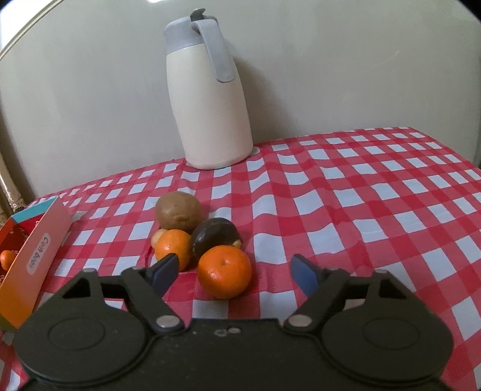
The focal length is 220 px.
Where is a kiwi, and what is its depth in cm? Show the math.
Position in the image: (177, 209)
Opposite edges: (154, 207), (202, 215)
Apparent size = √((202 − 154)² + (215 − 207)²) = 49 px
Physical size ≈ 5.4 cm
Distance = focal length × physical size ÷ apparent size = 220 × 5.4 ÷ 49 = 24.2 cm
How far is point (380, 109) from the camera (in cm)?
41.7
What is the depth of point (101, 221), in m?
0.305
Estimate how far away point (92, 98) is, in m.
0.406
